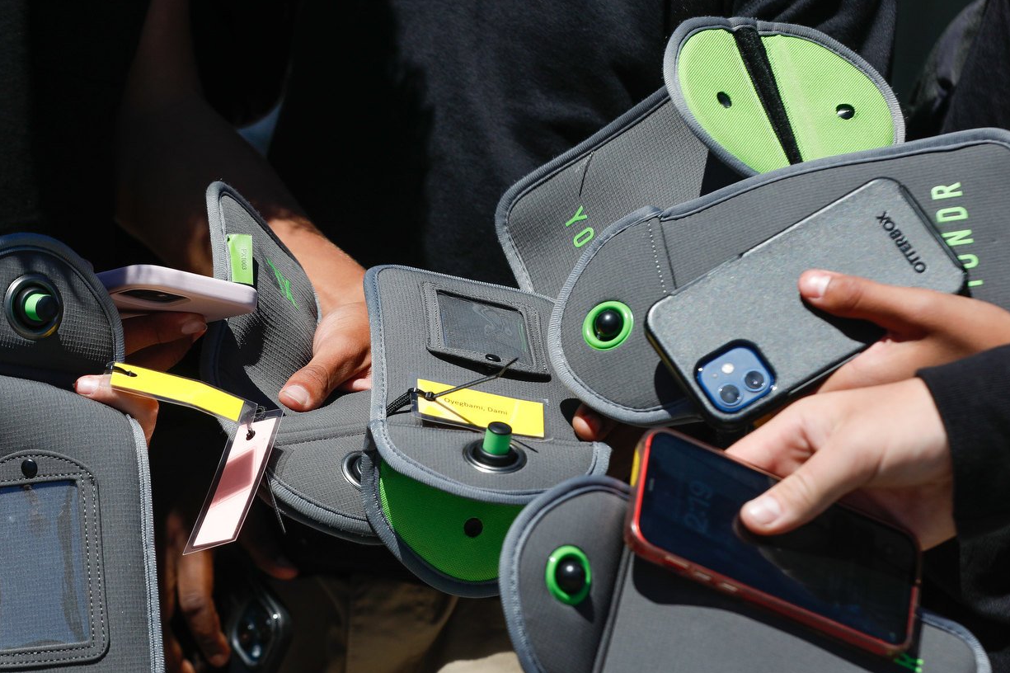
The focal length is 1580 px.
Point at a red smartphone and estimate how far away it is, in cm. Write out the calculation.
Location: (772, 569)
Opposite edges: (633, 480), (915, 614)
Size in pixels = √((915 − 633)² + (614 − 480)²) = 312 px
Real size ≈ 14.3 cm
Distance from the camera = focal length × real size ÷ size in pixels = 1580 × 14.3 ÷ 312 = 72.4 cm
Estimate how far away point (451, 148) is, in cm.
99.7
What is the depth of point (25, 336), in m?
0.805
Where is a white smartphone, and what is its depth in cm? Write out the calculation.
Location: (176, 292)
Opposite edges: (99, 280), (256, 302)
Size in pixels = √((256 − 99)² + (302 − 280)²) = 159 px
Real size ≈ 8.5 cm
Distance from the camera = focal length × real size ÷ size in pixels = 1580 × 8.5 ÷ 159 = 84.5 cm
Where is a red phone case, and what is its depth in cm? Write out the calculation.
Location: (739, 587)
Opposite edges: (633, 495), (900, 652)
Size in pixels = √((900 − 633)² + (652 − 495)²) = 310 px
Real size ≈ 14.1 cm
Distance from the camera = focal length × real size ÷ size in pixels = 1580 × 14.1 ÷ 310 = 71.9 cm
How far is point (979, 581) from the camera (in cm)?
87.1
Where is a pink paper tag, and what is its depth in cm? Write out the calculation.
Location: (235, 483)
Opposite edges: (198, 551), (270, 411)
Size in pixels = √((270 − 198)² + (551 − 411)²) = 157 px
Real size ≈ 8.1 cm
Distance from the camera = focal length × real size ÷ size in pixels = 1580 × 8.1 ÷ 157 = 81.5 cm
